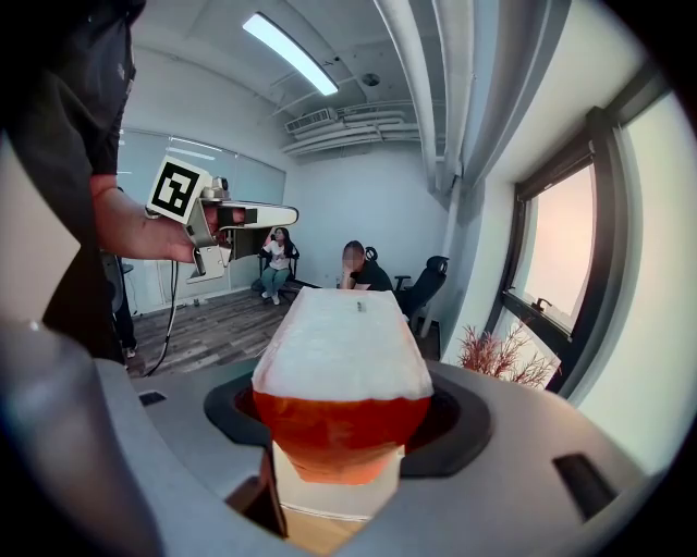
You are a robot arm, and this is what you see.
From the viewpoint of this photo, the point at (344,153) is 253 centimetres away.
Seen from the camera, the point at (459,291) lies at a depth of 153 centimetres.
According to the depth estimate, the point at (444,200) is 201 centimetres from the camera.
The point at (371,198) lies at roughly 246 centimetres from the camera.
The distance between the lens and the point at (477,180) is 127 centimetres.
